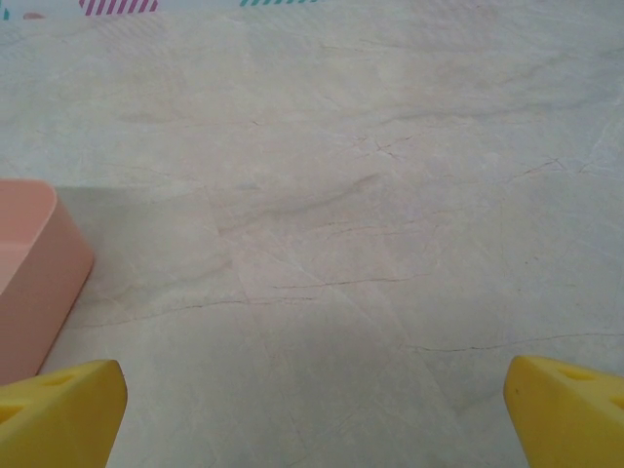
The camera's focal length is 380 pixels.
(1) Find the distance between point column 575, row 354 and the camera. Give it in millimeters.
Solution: 151 mm
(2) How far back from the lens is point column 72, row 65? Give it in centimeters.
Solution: 34 cm
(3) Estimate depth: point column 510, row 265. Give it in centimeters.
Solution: 18 cm
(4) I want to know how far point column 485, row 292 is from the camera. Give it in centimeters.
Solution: 17 cm
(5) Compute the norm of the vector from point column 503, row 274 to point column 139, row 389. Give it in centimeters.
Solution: 17 cm
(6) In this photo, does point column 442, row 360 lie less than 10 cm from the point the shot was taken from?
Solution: No
